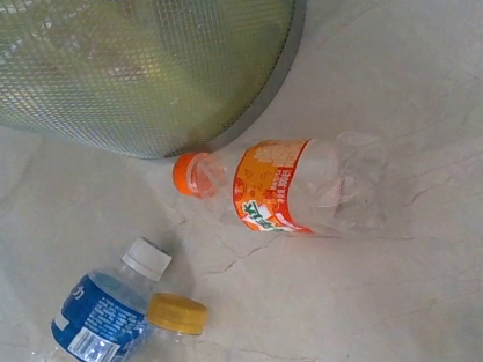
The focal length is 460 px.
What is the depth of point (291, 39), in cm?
30.7
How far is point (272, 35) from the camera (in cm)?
28.8
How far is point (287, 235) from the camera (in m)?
0.309
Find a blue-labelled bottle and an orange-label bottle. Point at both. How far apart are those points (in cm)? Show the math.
Blue-labelled bottle: at (99, 324), depth ≈ 30.5 cm
Orange-label bottle: at (266, 170), depth ≈ 25.7 cm
Difference in the image plane ≈ 15.0 cm
Depth difference = 30.5 − 25.7 = 4.8 cm
Straight-line distance = √(difference in the image plane² + depth difference²) = √(15.0² + 4.8²) = 15.7 cm
